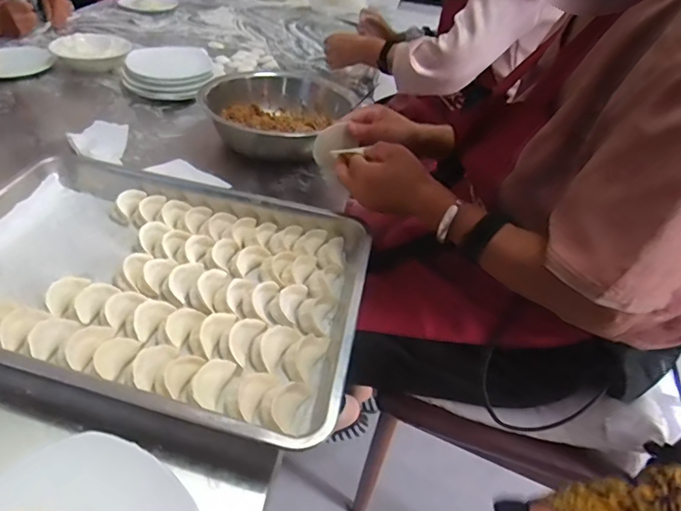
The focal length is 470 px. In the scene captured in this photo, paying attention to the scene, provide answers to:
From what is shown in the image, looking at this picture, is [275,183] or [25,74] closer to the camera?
[275,183]

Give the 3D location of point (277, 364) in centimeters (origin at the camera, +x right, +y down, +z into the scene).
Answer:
(-6.7, 11.2, 47.5)

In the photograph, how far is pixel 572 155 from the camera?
50.7 cm

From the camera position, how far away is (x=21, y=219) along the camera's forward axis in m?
0.568

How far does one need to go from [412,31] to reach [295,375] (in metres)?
1.110

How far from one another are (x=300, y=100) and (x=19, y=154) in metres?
0.581

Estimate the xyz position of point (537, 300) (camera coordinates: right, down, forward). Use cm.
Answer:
(20.7, 4.8, 53.1)

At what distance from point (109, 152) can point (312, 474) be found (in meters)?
0.778

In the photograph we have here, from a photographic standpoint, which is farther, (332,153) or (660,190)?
(332,153)

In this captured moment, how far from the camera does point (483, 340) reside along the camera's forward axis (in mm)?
622

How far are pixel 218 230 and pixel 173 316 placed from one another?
0.175 m

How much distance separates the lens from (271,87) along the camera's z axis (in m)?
0.914

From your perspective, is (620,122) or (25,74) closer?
(620,122)

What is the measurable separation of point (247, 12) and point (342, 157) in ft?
4.333

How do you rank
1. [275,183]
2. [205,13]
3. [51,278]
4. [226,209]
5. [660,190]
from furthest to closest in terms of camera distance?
[205,13]
[275,183]
[226,209]
[51,278]
[660,190]

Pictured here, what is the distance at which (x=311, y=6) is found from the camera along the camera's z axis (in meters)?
1.826

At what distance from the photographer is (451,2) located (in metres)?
1.098

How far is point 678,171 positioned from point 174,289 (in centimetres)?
47.4

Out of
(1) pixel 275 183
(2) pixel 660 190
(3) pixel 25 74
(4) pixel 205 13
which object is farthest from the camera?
(4) pixel 205 13

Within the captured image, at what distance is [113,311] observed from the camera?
476mm

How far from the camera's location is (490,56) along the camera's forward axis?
103.2 centimetres

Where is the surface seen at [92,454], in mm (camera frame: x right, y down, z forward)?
(-193, 155, 341)

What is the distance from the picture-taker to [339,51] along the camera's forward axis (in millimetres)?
1127
